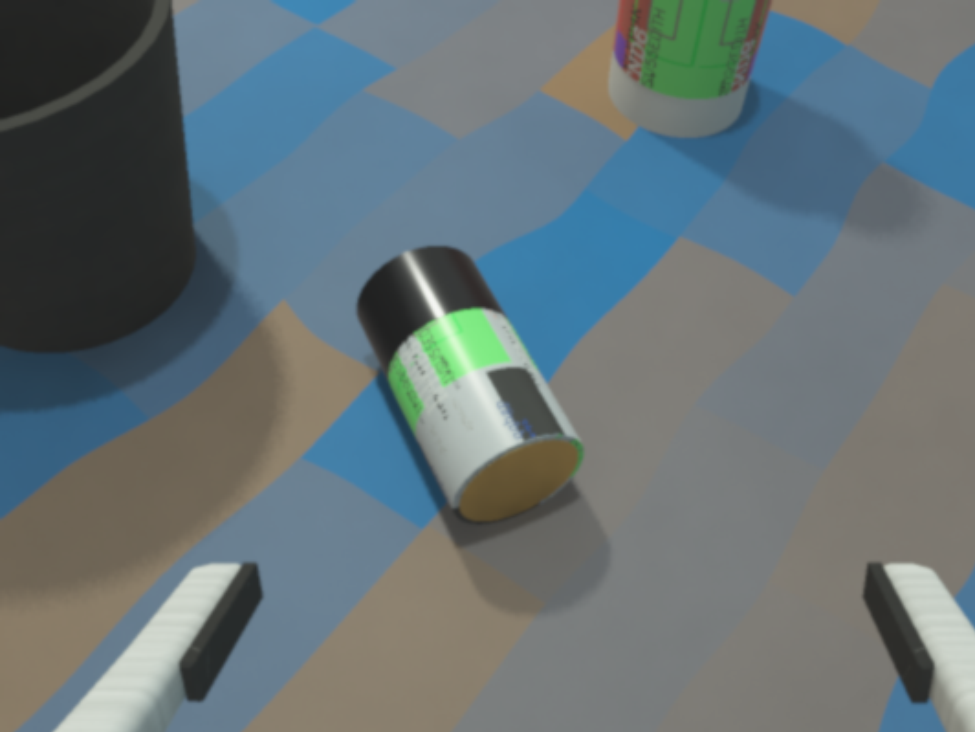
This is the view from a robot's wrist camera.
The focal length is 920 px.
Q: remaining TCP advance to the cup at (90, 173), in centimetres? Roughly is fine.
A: 10 cm.
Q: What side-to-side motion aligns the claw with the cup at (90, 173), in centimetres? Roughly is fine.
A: Left: 10 cm.
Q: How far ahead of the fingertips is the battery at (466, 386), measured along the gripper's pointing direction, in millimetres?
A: 92 mm.
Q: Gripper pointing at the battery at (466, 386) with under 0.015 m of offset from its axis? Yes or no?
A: No.
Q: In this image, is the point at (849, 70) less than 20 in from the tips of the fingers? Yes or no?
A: Yes.
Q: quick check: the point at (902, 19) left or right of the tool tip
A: Right.
